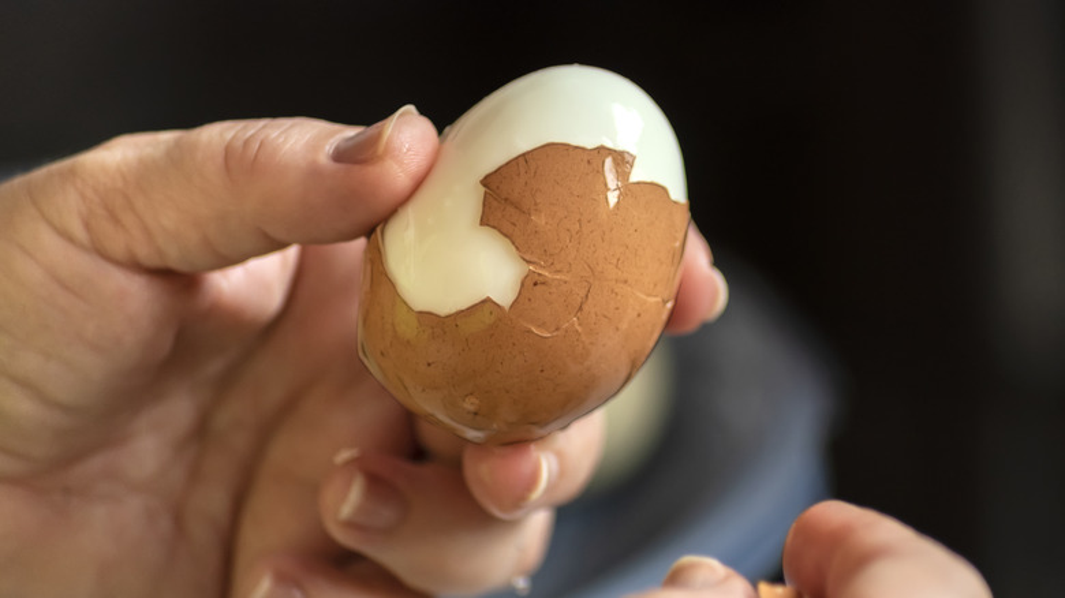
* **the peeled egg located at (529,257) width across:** 39 millimetres
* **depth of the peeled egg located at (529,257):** 218 millimetres
